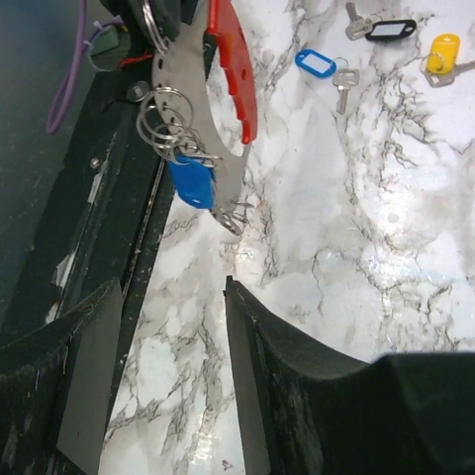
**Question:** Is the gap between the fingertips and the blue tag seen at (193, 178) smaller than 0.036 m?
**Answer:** No

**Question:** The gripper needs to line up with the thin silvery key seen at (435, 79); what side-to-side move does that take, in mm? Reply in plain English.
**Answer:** The horizontal offset in the image from the tool tip to the thin silvery key seen at (435, 79) is 236 mm to the right.

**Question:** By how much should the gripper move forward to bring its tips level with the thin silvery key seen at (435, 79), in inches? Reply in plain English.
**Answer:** To be level with the thin silvery key seen at (435, 79), the gripper must still advance 10.1 in.

